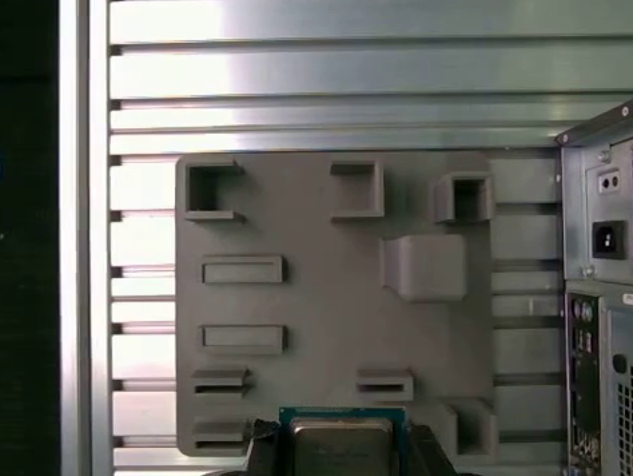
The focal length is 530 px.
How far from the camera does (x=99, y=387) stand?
0.37m

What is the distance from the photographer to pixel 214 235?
0.37 m

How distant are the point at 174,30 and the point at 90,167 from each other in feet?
0.38

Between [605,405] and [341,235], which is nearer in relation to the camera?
[605,405]

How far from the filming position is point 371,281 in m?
0.36

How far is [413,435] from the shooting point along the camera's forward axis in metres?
0.14

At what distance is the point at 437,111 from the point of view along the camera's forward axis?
1.234 feet

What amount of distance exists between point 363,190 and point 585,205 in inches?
5.88

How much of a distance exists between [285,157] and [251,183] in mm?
30

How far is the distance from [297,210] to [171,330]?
123mm

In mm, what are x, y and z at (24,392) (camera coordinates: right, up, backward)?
(-681, -360, -1216)

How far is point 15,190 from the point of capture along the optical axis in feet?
4.06

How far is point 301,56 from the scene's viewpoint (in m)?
0.38

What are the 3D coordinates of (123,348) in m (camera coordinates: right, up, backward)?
(-0.137, -0.078, -0.373)

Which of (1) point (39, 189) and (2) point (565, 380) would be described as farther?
(1) point (39, 189)

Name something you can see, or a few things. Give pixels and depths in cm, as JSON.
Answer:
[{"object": "cpu", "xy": [339, 468], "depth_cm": 15.4}]

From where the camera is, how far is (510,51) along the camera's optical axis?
376 mm

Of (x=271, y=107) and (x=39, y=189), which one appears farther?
(x=39, y=189)
